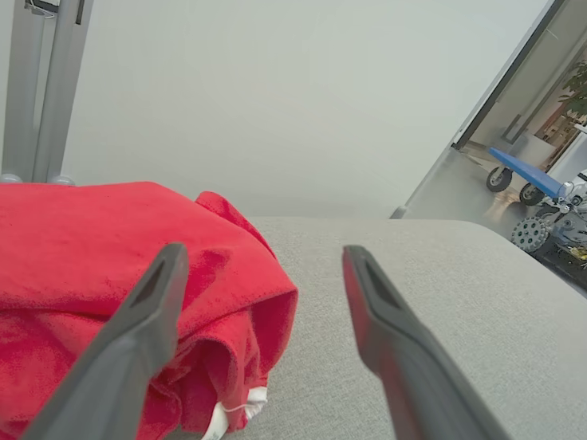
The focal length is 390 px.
Operator: I want to know how far the surface at 50,243 is from the camera. Use cm. Tell me briefly.
Robot: The camera sees the surface at 50,243 at a depth of 16.3 cm.
Operator: From the viewpoint of this shot, is the surface at 319,112 under 90 cm away? Reply YES or NO.
Robot: YES
Operator: Looking from the camera, how much further away is the surface at 104,54 than the surface at 198,388? Use cm. Tell me briefly.
Robot: The front-to-back separation from the surface at 198,388 back to the surface at 104,54 is 31.1 cm.
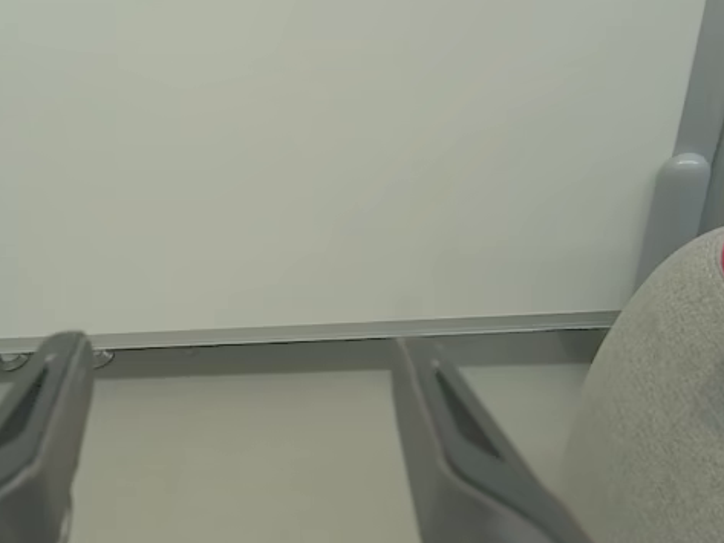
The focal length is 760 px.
Operator: I want to know how far the surface at 173,366 is from the camera. Use cm. Tell me briefly.
Robot: The camera sees the surface at 173,366 at a depth of 75.3 cm.
Operator: From the viewpoint of this shot, is the surface at 609,32 under 100 cm away? Reply YES or NO.
Robot: YES
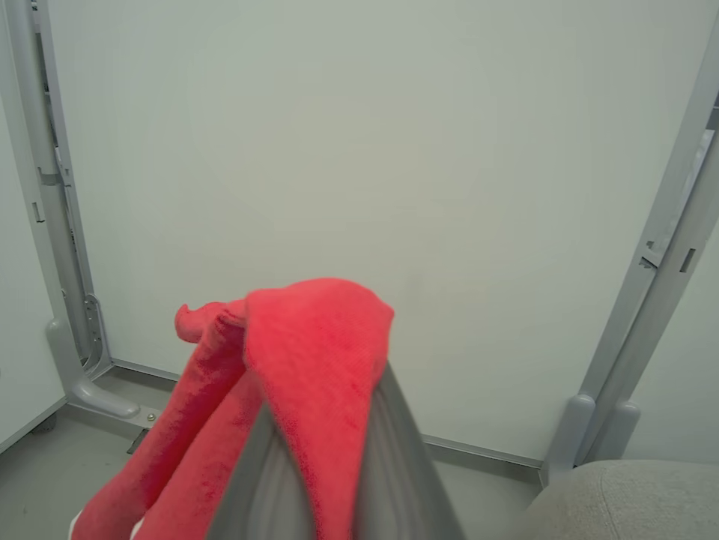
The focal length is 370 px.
Operator: I want to know how far the surface at 437,63 is from the camera. Use cm. Tell me briefly.
Robot: The camera sees the surface at 437,63 at a depth of 45.7 cm.
Operator: From the viewpoint of this shot, is the surface at 170,237 under 100 cm away? Reply YES or NO.
Robot: YES
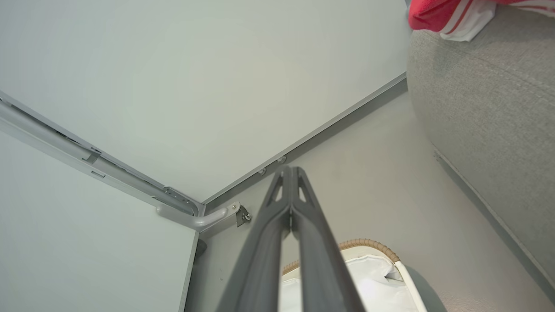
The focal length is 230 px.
Operator: I want to know how far the surface at 195,129 is from the camera. Use cm. Tell me briefly.
Robot: The camera sees the surface at 195,129 at a depth of 66.4 cm.
Operator: From the viewpoint of this shot, is the surface at 389,91 under 80 cm away? Reply YES or NO.
Robot: YES
